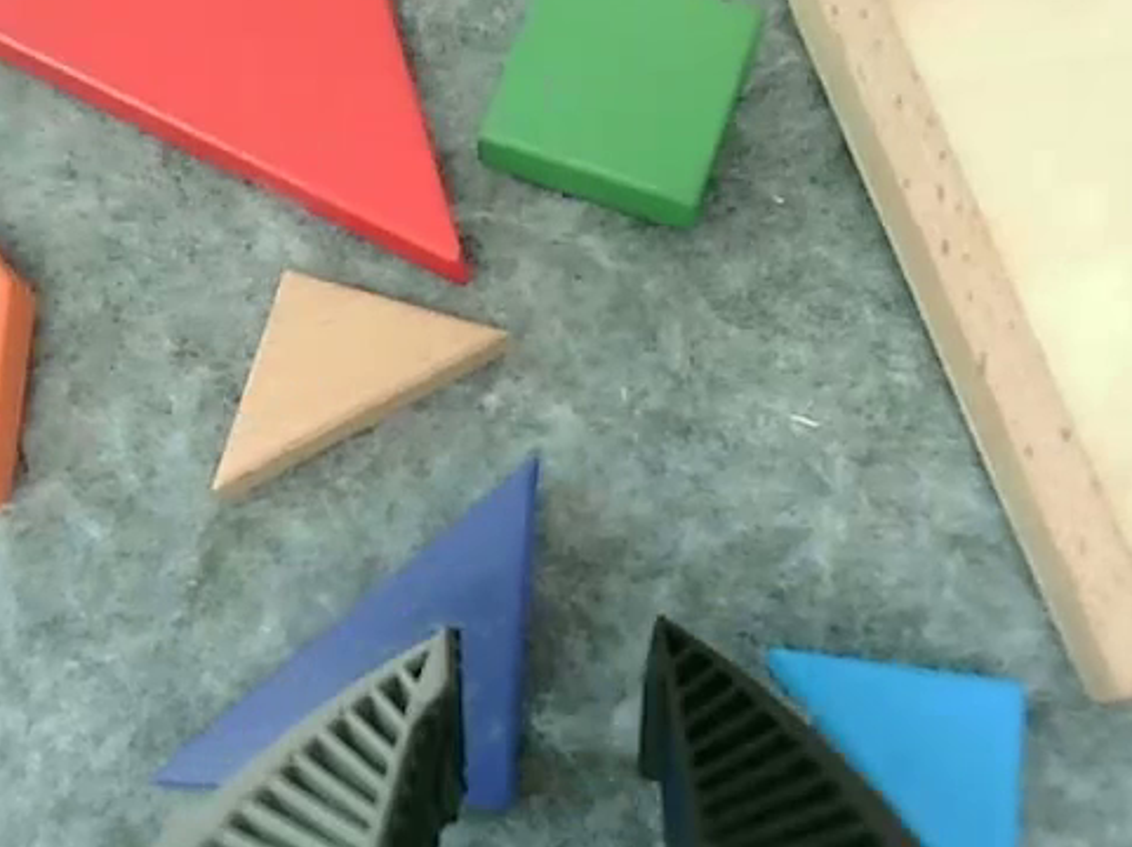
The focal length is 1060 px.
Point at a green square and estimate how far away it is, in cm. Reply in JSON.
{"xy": [624, 69], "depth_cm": 16.2}
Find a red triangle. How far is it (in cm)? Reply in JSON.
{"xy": [264, 67], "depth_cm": 16.3}
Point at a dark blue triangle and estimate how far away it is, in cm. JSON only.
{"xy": [464, 584], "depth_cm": 14.4}
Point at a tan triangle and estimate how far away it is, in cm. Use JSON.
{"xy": [349, 356], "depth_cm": 15.1}
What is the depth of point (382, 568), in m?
0.15
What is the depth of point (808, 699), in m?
0.14
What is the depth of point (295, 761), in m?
0.10
